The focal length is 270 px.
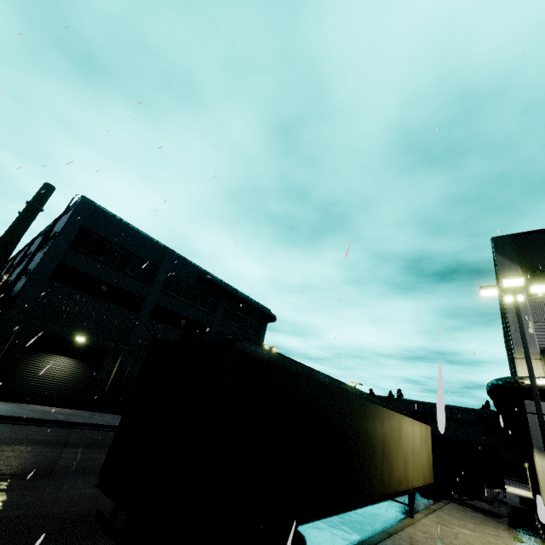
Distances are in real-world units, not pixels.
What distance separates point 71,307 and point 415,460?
23590 mm

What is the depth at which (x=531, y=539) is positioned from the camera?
11.7 meters

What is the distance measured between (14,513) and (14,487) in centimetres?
157

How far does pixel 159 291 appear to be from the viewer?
25859 millimetres

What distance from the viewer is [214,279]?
29812 millimetres

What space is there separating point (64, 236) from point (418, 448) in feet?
85.3

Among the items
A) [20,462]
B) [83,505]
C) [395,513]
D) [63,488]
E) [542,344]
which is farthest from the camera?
[542,344]

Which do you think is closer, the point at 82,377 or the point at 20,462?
the point at 20,462

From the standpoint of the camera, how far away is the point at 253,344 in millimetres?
4965

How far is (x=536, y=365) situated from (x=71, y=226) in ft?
100

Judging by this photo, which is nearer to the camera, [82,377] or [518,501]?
[82,377]

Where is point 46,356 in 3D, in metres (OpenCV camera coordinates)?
(-15.93, 5.91, 19.20)

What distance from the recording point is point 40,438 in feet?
38.5

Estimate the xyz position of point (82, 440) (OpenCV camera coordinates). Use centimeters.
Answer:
(-901, 797, 1291)

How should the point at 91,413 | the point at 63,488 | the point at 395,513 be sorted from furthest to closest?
the point at 91,413 > the point at 395,513 > the point at 63,488

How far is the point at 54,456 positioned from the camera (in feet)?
32.9

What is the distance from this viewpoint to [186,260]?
1136 inches

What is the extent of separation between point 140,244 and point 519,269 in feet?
92.4

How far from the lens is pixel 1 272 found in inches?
1602

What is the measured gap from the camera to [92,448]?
1202 centimetres

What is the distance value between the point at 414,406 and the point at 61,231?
73515mm

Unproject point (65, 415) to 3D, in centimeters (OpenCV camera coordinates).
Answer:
(-1254, 868, 1648)

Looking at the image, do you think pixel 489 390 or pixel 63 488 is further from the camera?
pixel 489 390
